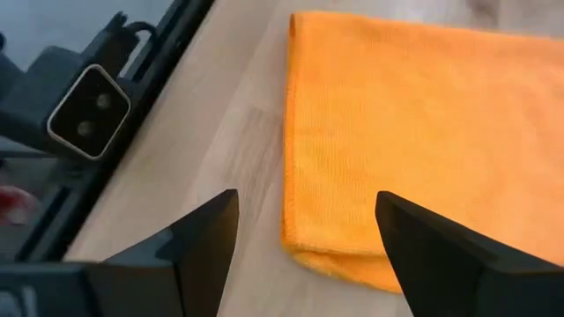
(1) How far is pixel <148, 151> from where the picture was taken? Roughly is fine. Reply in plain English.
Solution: I'd say 19 centimetres.
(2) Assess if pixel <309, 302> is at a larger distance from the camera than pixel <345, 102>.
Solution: no
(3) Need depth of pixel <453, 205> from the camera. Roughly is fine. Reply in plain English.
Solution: Approximately 19 centimetres.
